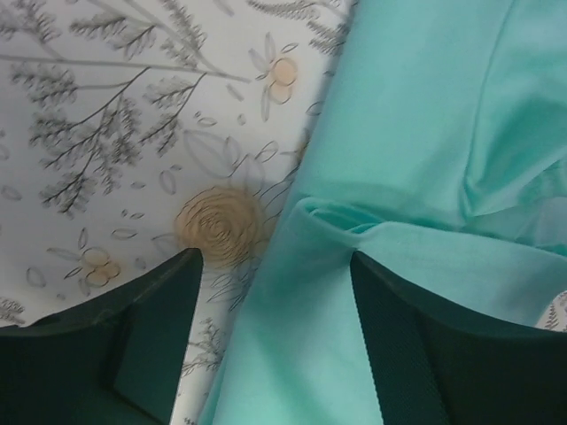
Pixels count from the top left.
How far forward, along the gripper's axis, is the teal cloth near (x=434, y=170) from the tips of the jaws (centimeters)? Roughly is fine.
Around 5cm to go.
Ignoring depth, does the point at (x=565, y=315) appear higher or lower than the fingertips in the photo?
In the photo, the point at (x=565, y=315) appears lower than the fingertips.
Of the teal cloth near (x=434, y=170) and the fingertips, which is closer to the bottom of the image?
The fingertips are nearer the bottom of the image than the teal cloth near (x=434, y=170).
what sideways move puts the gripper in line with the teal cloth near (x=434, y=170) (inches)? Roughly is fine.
3in to the right.
